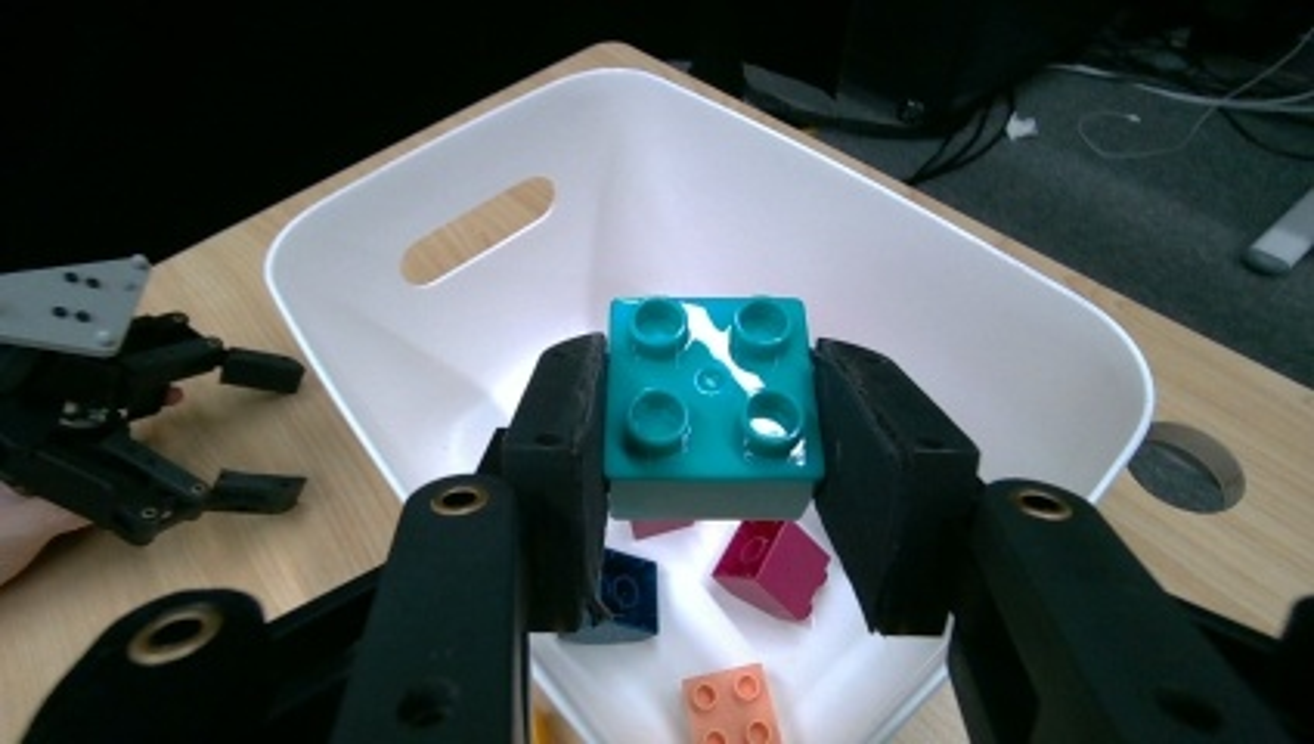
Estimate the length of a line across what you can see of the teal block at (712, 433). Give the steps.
Physical span: about 3.8 cm
Endpoints: (712, 299), (712, 519)
Apparent span = 519 - 299 = 220 px
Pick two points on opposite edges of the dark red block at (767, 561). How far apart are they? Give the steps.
Physical span: about 4.1 cm
Endpoints: (730, 542), (819, 587)
Apparent span = sqrt((819 - 730)^2 + (587 - 542)^2) = 100 px
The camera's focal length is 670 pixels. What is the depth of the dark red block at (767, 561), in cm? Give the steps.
Depth = focal length * physical span / apparent span = 670 * 4.1 / 100 = 27.5 cm
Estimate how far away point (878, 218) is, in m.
0.240
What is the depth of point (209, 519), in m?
0.352
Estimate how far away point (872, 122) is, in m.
1.576
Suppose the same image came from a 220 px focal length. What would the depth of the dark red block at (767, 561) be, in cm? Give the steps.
Depth = focal length * physical span / apparent span = 220 * 4.1 / 100 = 9.0 cm
